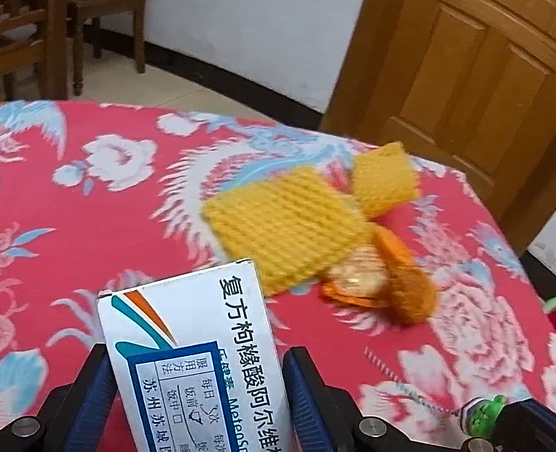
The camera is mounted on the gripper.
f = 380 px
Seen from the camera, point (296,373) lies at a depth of 106 millimeters.
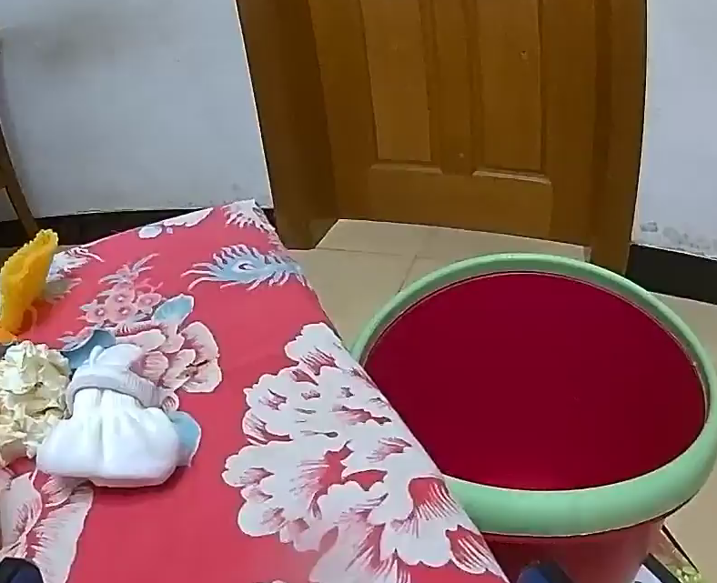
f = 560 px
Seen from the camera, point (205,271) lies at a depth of 413 millimeters.
